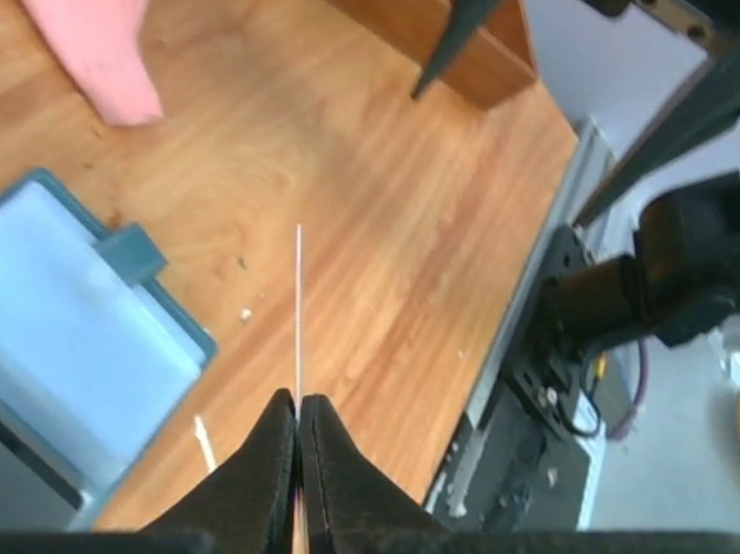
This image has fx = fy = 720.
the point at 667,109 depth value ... 22.4 centimetres.
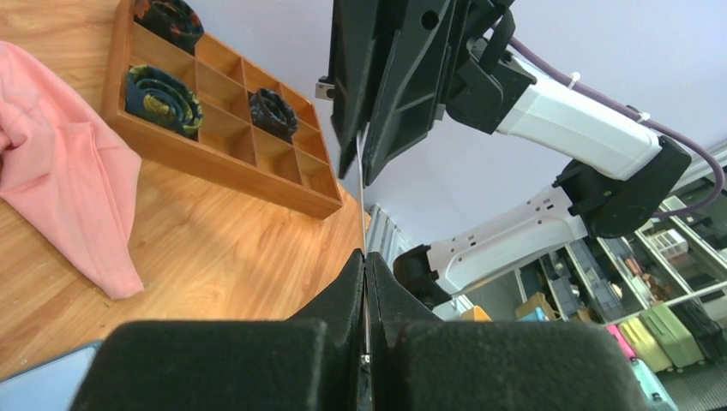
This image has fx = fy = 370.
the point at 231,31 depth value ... 70.8 centimetres.
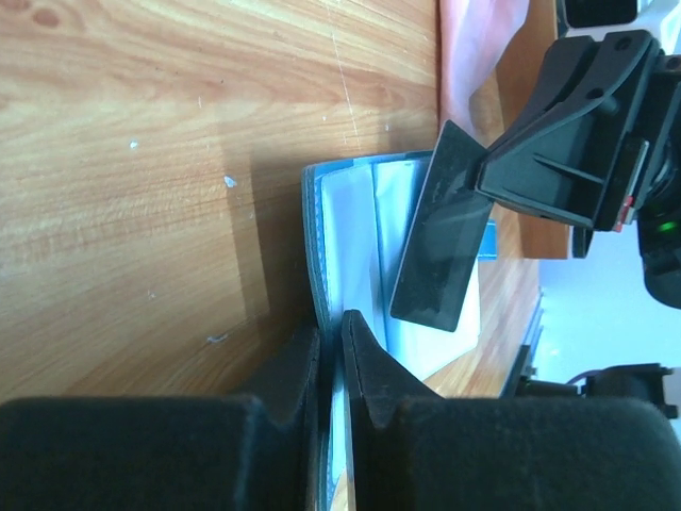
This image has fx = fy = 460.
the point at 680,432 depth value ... 39.7 centimetres.
